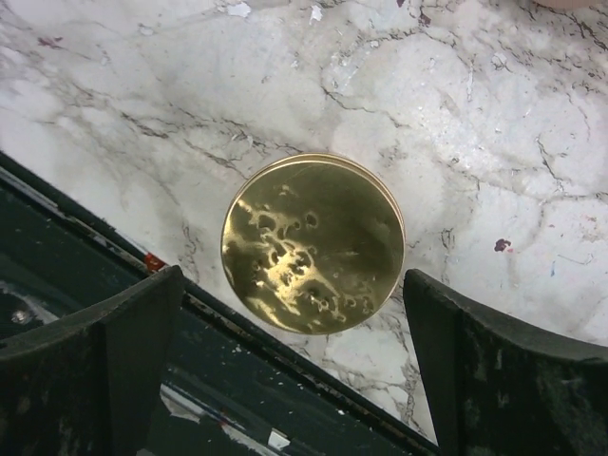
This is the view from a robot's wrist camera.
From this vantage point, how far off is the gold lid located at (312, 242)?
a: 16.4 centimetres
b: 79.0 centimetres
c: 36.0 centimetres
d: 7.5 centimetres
a
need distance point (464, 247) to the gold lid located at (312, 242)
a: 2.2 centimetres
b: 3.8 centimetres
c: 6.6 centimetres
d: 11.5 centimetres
d
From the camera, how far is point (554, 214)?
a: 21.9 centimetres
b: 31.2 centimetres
a
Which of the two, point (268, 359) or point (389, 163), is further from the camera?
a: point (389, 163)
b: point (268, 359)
b
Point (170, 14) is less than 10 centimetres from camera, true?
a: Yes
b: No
b
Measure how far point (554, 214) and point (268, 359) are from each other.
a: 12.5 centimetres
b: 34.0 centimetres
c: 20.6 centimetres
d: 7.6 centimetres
c
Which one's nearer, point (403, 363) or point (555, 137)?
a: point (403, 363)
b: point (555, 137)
b
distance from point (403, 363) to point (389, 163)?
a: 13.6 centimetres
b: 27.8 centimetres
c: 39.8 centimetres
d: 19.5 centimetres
a
